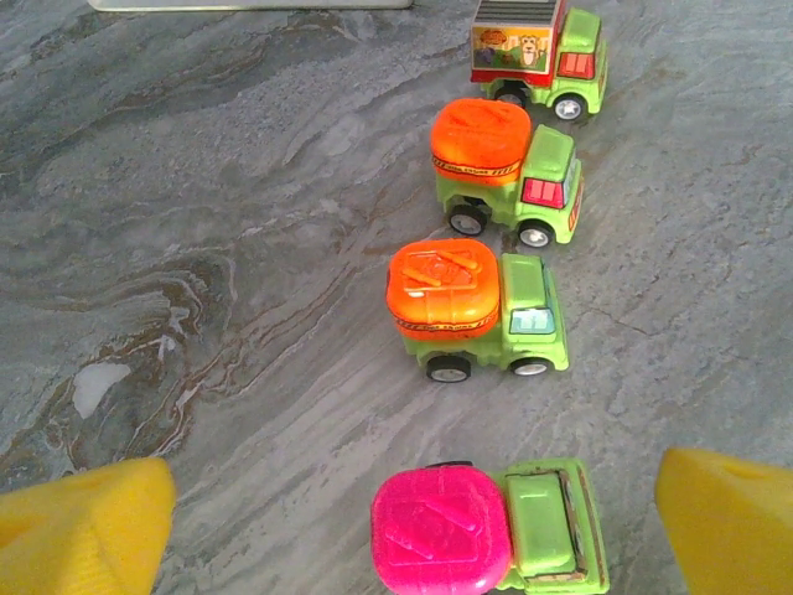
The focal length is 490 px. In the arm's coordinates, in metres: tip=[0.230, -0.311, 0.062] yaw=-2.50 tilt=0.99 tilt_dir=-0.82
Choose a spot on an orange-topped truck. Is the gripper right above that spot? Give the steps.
Orange-topped truck: pixel (471, 311)
Spot straight below the gripper: (418, 491)
Error right in the picture: about 0.015 m
Error up in the picture: about 0.041 m
Picture right, in the arm's axes = (cos(yaw), sin(yaw)) = (cos(-2.50), sin(-2.50)) = (-0.801, -0.598)
Picture up, in the arm's axes = (-sin(yaw), cos(yaw)) = (0.598, -0.801)
Move = error right * picture right + error up * picture up = 0.015 * (-0.801, -0.598) + 0.041 * (0.598, -0.801) = (0.013, -0.042) m
Target = tip + move = (0.230, -0.311) + (0.013, -0.042) = (0.243, -0.353) m
Length of the move = sqrt(0.013^2 + (-0.042)^2) = 0.044 m
Lined up (within 0.02 m)? 0.044 >= 0.02, so no
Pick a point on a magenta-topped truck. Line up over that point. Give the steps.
Magenta-topped truck: pixel (483, 534)
Spot straight below the gripper: (418, 491)
Error right in the picture: about 0.013 m
Error up in the picture: about -0.009 m
Picture right, in the arm's axes = (cos(yaw), sin(yaw)) = (cos(-2.50), sin(-2.50)) = (-0.801, -0.598)
Picture up, in the arm's axes = (-sin(yaw), cos(yaw)) = (0.598, -0.801)
Move = error right * picture right + error up * picture up = 0.013 * (-0.801, -0.598) + (-0.009) * (0.598, -0.801) = (-0.016, -0.001) m
Target = tip + move = (0.230, -0.311) + (-0.016, -0.001) = (0.214, -0.312) m
Length of the move = sqrt((-0.016)^2 + (-0.001)^2) = 0.016 m
Lined up before the move (within 0.02 m)? 0.016 < 0.02, so yes
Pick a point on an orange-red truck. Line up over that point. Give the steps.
Orange-red truck: pixel (508, 174)
Spot straight below the gripper: (418, 491)
Error right in the picture: about 0.029 m
Error up in the picture: about 0.088 m
Picture right, in the arm's axes = (cos(yaw), sin(yaw)) = (cos(-2.50), sin(-2.50)) = (-0.801, -0.598)
Picture up, in the arm's axes = (-sin(yaw), cos(yaw)) = (0.598, -0.801)
Move = error right * picture right + error up * picture up = 0.029 * (-0.801, -0.598) + 0.088 * (0.598, -0.801) = (0.029, -0.088) m
Target = tip + move = (0.230, -0.311) + (0.029, -0.088) = (0.259, -0.399) m
Length of the move = sqrt(0.029^2 + (-0.088)^2) = 0.093 m
Lined up before the move (within 0.02 m)? 0.093 >= 0.02, so no
